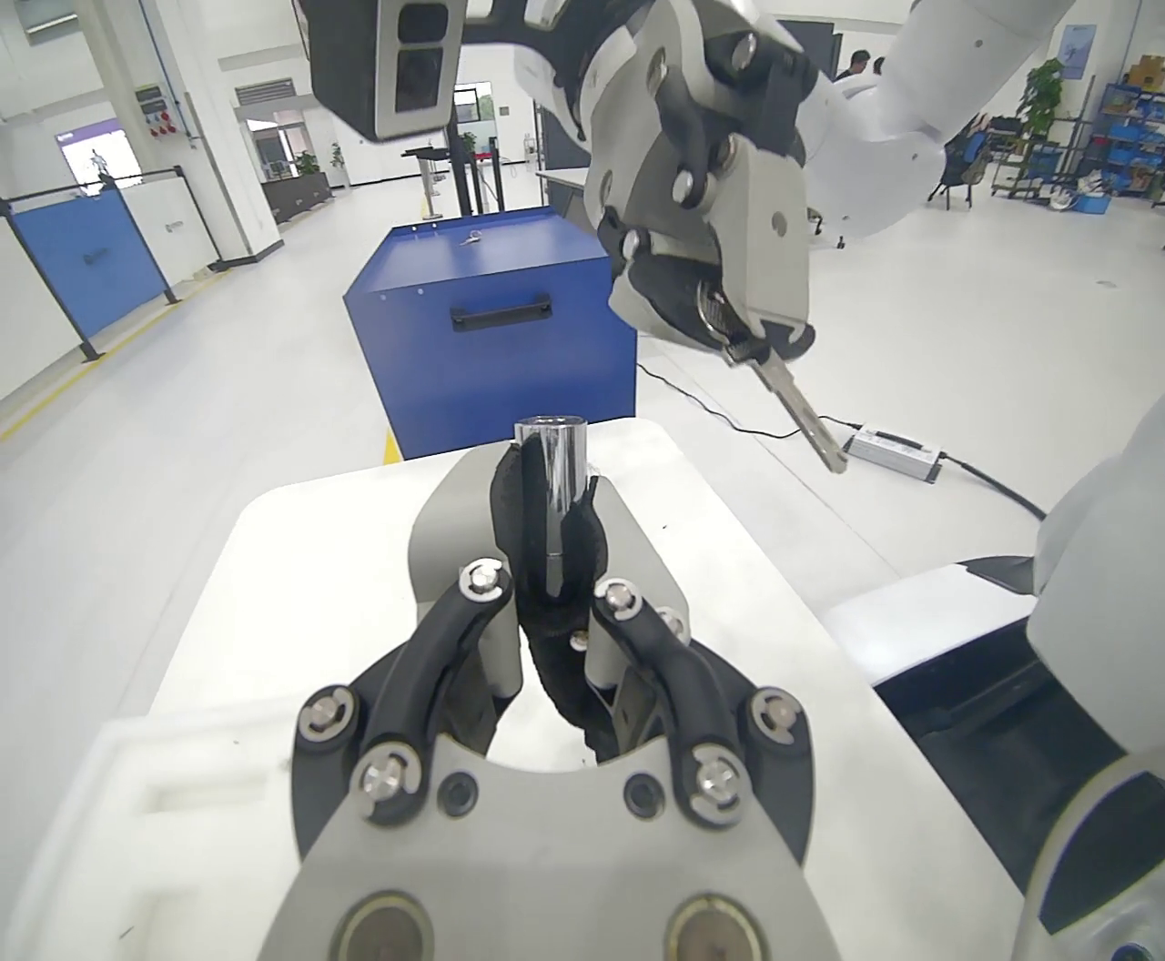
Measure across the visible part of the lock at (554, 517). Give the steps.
Actual size ≈ 4.5 cm
Opposite edges: (550, 417), (558, 592)
Size in pixels = √((558 - 550)² + (592 - 417)²) = 175 px
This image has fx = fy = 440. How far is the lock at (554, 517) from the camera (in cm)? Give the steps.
Depth = focal length × actual size / size in pixels = 440 × 4.5 / 175 = 11.3 cm
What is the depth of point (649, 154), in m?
0.132
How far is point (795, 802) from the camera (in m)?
0.061
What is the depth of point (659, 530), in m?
0.482
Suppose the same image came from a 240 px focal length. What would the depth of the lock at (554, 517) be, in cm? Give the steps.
Depth = focal length × actual size / size in pixels = 240 × 4.5 / 175 = 6.2 cm
